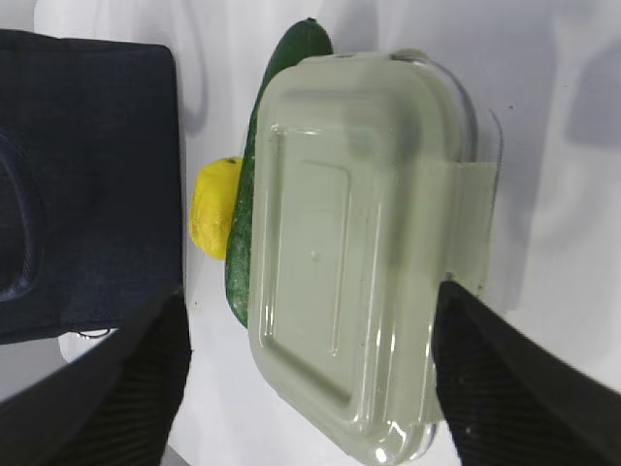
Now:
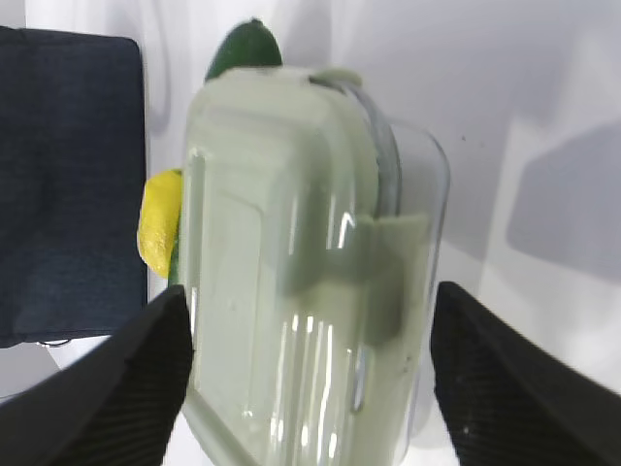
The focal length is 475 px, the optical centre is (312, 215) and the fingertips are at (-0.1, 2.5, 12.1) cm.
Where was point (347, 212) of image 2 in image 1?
[436, 160]
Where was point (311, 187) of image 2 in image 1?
[400, 144]
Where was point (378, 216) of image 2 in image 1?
[461, 162]
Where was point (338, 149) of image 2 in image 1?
[426, 110]
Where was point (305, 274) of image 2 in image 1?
[395, 217]
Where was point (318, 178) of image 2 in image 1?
[407, 135]
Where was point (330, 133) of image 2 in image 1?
[418, 98]
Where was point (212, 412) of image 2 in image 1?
[293, 355]
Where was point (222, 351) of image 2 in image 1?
[307, 298]
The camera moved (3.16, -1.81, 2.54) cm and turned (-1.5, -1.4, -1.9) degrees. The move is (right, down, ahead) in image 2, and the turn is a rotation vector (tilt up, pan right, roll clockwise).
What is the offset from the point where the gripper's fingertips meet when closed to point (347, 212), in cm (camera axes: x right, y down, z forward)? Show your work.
Same point in image 1: (436, 160)
Lens distortion: small
Without the rotation = (436, 160) rotated by (1.5, 1.4, 1.9) degrees = (451, 151)
Shift in x = 451 - 347 = 104 px
Pixels from centre = 451 - 312 = 139 px
Depth = (focal length * move right - pixels from centre * move ahead) / shift = (475 * 3.16 - 139 * 2.54) / 104 = (1501 - 353.06) / 104 = 1147.94 / 104 = 11.0 cm
Right of the camera = (x - centre x) * depth / focal length = (347 - 312) * 11.0 / 475 = 0.8 cm
Down from the camera = (y - centre y) * depth / focal length = (212 - 215) * 11.0 / 475 = -0.1 cm
From the fingertips = (right, down, depth) - fingertips = (0.8, -0.1, 11.0) - (-0.1, 2.5, 12.1) = (0.9, -2.6, -1.1) cm
Would closing now pinch that exact spot? no
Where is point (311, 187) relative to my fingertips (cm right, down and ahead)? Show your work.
Same point in image 1: (400, 144)
Lens distortion: small
Without the rotation = (400, 144) rotated by (1.5, 1.4, 1.9) degrees = (415, 134)
Shift in x = 415 - 311 = 104 px
Pixels from centre = 415 - 312 = 103 px
Depth = (focal length * move right - pixels from centre * move ahead) / shift = (475 * 3.16 - 103 * 2.54) / 104 = (1501 - 261.62) / 104 = 1239.38 / 104 = 11.9 cm
Right of the camera = (x - centre x) * depth / focal length = (311 - 312) * 11.9 / 475 = 0.0 cm
Down from the camera = (y - centre y) * depth / focal length = (187 - 215) * 11.9 / 475 = -0.7 cm
From the fingertips = (right, down, depth) - fingertips = (0.0, -0.7, 11.9) - (-0.1, 2.5, 12.1) = (0.1, -3.2, -0.2) cm
Would closing now pinch that exact spot? no
